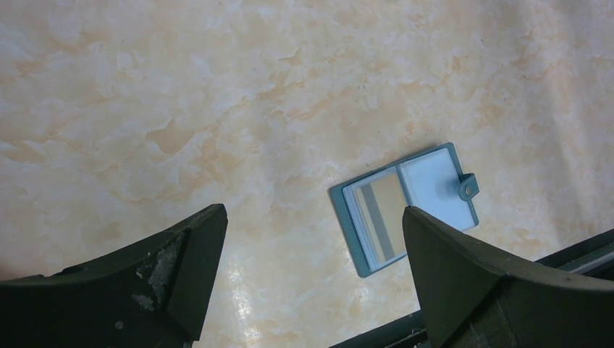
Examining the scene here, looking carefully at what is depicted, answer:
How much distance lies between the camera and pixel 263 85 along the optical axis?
12.62 inches

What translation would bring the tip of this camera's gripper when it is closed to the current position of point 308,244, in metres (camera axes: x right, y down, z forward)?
(-0.004, 0.054, 0.175)

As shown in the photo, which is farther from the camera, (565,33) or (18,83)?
(565,33)

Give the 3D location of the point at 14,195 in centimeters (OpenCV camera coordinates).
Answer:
(-24.3, 1.7, 25.3)

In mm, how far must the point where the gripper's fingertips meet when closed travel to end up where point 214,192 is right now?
177

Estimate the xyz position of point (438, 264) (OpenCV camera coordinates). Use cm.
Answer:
(4.3, 3.1, 10.6)

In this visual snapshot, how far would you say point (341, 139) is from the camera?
342 mm

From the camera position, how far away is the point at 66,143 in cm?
26.6

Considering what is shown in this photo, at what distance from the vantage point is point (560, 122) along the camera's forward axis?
447 millimetres

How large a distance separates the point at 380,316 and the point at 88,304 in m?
0.336

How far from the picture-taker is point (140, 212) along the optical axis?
0.280m

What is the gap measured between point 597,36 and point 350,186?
0.488 meters

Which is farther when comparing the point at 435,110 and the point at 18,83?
the point at 435,110

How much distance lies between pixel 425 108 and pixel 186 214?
0.963 ft

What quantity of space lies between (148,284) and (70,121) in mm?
260

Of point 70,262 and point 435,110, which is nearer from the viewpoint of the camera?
point 70,262

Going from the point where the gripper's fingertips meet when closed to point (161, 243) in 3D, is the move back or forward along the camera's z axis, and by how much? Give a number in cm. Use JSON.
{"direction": "back", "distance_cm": 5.4}

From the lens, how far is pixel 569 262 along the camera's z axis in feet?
1.456

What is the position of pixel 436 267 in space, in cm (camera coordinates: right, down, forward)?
(4.3, 3.2, 10.7)

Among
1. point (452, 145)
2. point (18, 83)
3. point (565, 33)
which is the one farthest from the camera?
point (565, 33)

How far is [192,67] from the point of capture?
0.986 ft

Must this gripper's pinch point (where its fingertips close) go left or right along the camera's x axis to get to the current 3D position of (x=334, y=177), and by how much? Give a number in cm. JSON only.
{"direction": "right", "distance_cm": 2.4}

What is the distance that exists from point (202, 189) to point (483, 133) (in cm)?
35.0

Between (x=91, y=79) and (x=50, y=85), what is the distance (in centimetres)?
3.1

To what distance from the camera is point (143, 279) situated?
79 mm

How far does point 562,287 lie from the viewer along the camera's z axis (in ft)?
0.178

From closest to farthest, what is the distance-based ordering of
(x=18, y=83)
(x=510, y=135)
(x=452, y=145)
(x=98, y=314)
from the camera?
(x=98, y=314), (x=18, y=83), (x=452, y=145), (x=510, y=135)
